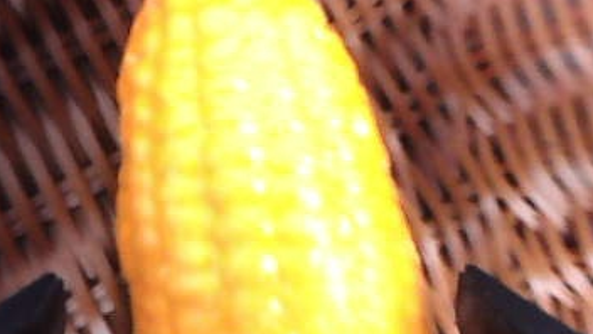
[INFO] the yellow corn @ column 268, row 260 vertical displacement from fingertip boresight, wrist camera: up 1.5 cm
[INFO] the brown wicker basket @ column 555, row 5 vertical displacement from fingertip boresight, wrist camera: up 4.1 cm
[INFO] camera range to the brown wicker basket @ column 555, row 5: 13.2 cm
